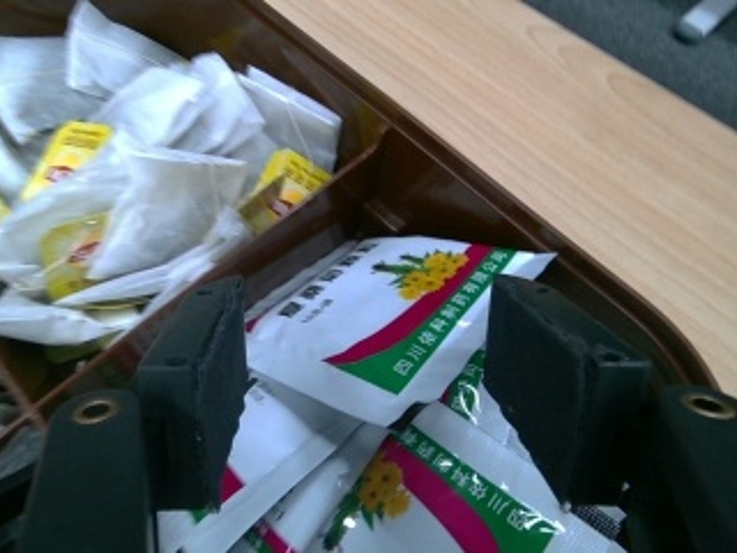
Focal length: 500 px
how about the white sachets at (x=378, y=316), is it farther than 9 centimetres from the camera
Return a boolean. True
I'd like the distance from the camera to the point at (x=459, y=282). In centimetres, please. 14.3 centimetres
Tell me the distance between the point at (x=657, y=169) and the white sachets at (x=378, y=316). In centimetres, please. 17.1 centimetres
the depth at the point at (x=565, y=148) in centimetres? 23.7 centimetres
distance from camera to the point at (x=620, y=475) in centimetres? 7.5 centimetres
Work out which of the point at (x=254, y=107) and the point at (x=56, y=385) is closer to the camera. The point at (x=56, y=385)
